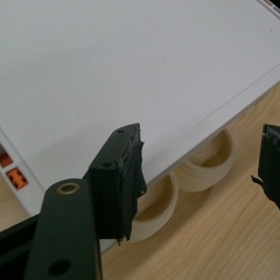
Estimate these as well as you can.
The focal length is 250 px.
Depth check: which is nearer the camera, the flat lid at (104, 70) or the point at (256, 268)? flat lid at (104, 70)
The point at (187, 31) or the point at (98, 77): which one is farther away from the camera? point at (187, 31)
Can you estimate how far the point at (162, 93) is from the flat lid at (104, 70)? Give it in inches. Just the number. 1.4
how far away is the point at (162, 93) from the camera in this shot
Give it in inches. Just the number. 5.9
Need the closer of the point at (64, 141) and the point at (163, 14) to the camera. point at (64, 141)
What's the z-distance of the point at (275, 84) from the camera? Give it in inches. Just the number. 6.5
dist the point at (187, 31) to the point at (275, 84)? Give it in inches. Just the number. 2.9
